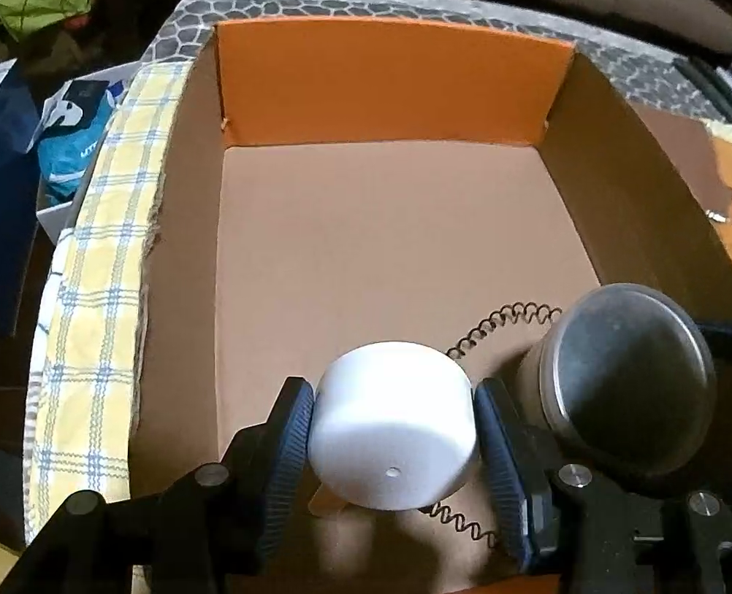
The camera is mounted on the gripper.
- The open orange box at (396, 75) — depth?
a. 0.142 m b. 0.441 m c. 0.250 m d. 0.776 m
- c. 0.250 m
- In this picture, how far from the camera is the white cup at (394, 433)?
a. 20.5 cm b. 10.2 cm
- b. 10.2 cm
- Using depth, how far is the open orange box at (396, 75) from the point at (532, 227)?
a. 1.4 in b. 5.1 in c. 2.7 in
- b. 5.1 in
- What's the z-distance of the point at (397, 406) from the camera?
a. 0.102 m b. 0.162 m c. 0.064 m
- a. 0.102 m
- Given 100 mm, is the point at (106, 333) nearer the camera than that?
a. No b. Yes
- a. No
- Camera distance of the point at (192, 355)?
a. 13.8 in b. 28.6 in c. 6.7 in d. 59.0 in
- c. 6.7 in
